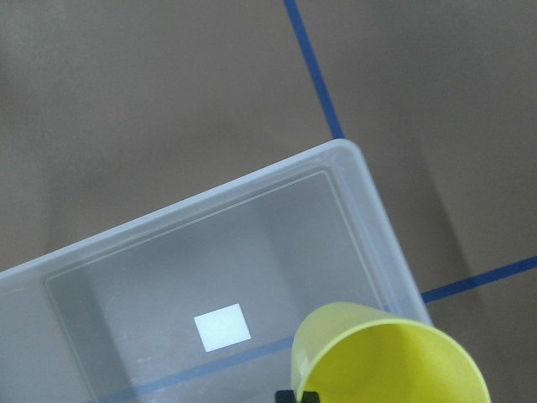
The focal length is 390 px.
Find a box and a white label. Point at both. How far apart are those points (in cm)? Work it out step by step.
Box: at (167, 286), depth: about 36.9 cm
White label: at (223, 327), depth: about 36.7 cm
Offset in the image plane: about 6.5 cm
Depth offset = 36.9 - 36.7 = 0.2 cm
Total distance = sqrt(offset in the image plane^2 + depth offset^2) = sqrt(6.5^2 + 0.2^2) = 6.5 cm
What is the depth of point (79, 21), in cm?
36.4
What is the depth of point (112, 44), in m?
0.362
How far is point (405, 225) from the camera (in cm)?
35.5
